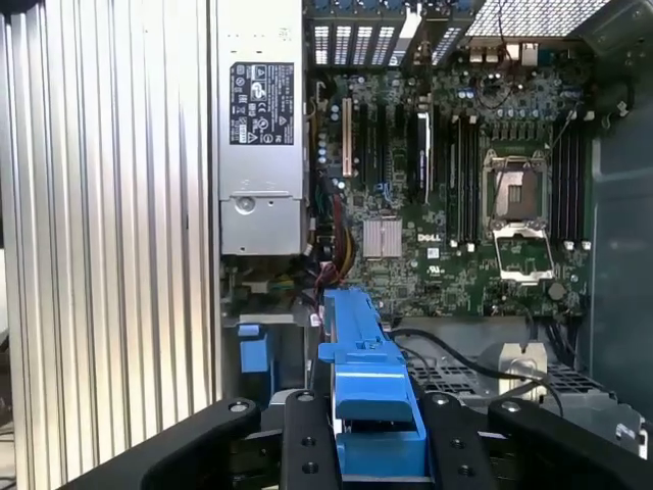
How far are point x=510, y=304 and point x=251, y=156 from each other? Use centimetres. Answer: 35.1 cm.
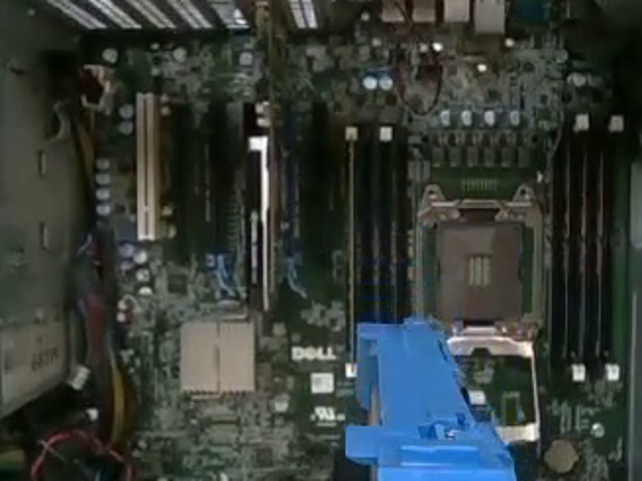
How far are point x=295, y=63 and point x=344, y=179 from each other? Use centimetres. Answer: 7.6 cm.
